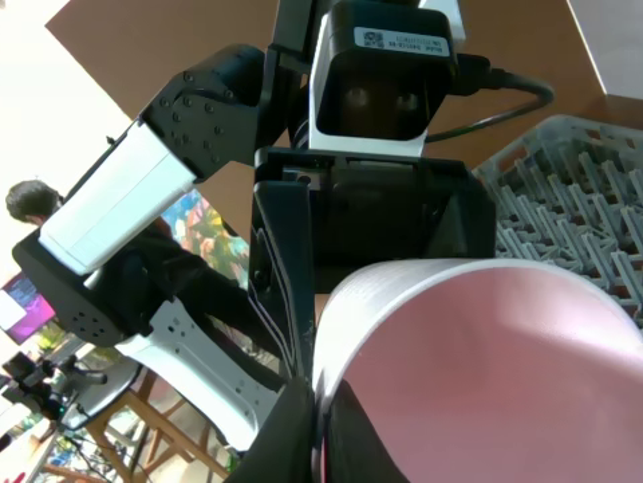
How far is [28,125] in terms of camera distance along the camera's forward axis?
7.450 ft

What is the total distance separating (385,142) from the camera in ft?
0.608

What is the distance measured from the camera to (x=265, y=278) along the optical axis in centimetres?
17.2

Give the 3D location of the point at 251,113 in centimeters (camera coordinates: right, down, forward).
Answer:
(-4.0, -7.3, 24.9)

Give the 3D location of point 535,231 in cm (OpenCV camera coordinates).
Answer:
(34.4, -1.6, 70.1)

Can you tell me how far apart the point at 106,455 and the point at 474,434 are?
94.20 inches

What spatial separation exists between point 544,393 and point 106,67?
0.887 metres

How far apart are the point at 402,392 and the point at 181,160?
8.67 inches

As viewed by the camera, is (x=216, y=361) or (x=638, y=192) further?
(x=638, y=192)

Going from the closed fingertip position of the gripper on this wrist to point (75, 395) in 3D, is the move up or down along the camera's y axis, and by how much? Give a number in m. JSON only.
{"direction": "down", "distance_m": 0.528}

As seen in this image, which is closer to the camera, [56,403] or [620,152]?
[620,152]

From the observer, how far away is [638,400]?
0.096m

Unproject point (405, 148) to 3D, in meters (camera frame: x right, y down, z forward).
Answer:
(0.036, -0.040, 0.189)

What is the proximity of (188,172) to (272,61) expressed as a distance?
0.327ft

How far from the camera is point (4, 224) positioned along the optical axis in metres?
2.422

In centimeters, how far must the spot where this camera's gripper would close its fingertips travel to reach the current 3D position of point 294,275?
6.9

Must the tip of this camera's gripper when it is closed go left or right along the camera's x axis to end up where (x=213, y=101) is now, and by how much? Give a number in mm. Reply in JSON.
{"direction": "left", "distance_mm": 62}

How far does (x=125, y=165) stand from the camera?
0.311 meters

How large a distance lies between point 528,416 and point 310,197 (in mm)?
112

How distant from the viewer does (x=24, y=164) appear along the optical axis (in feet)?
7.650

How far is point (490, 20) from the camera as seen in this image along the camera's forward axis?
2.778ft

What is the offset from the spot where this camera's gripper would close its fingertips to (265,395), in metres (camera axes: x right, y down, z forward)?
(-0.063, 0.143, 0.407)

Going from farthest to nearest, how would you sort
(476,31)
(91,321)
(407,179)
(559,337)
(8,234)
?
(8,234) → (476,31) → (91,321) → (407,179) → (559,337)

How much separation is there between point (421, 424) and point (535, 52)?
3.129ft

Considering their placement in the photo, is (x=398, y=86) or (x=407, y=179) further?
(x=407, y=179)

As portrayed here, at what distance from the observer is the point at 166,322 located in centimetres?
44.5

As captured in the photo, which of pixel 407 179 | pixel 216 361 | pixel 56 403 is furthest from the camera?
pixel 56 403
